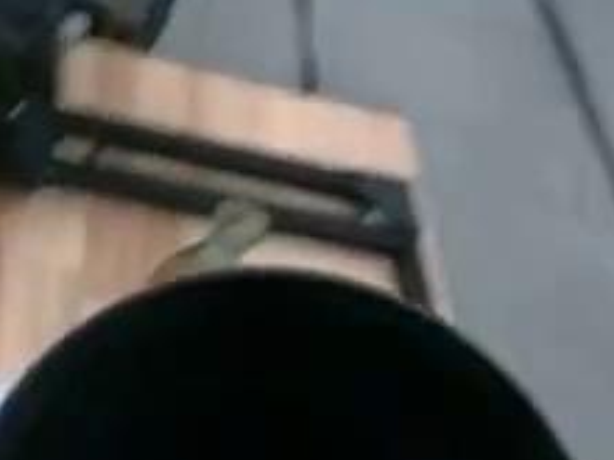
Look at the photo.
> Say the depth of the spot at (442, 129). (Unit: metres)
About 2.64 m.
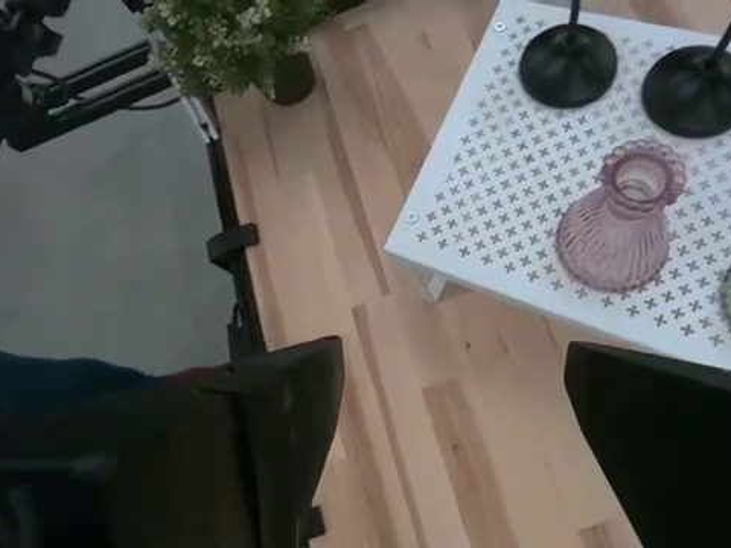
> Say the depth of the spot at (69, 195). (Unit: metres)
About 1.90 m.
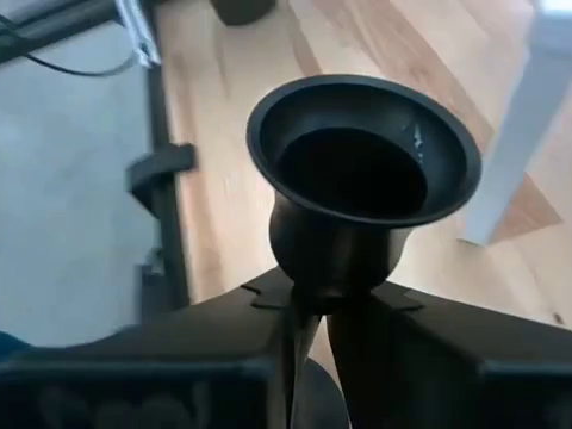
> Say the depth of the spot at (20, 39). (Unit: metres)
About 0.47 m.
